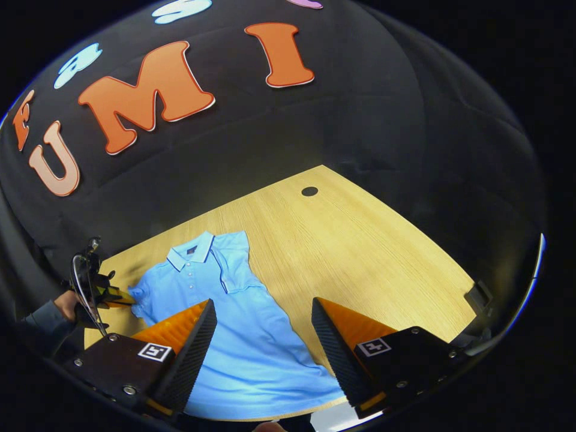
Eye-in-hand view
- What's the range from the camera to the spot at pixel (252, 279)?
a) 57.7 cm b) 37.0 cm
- b
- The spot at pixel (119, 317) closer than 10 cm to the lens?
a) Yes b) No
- b
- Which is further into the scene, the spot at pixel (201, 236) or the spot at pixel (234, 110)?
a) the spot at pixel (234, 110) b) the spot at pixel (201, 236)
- b
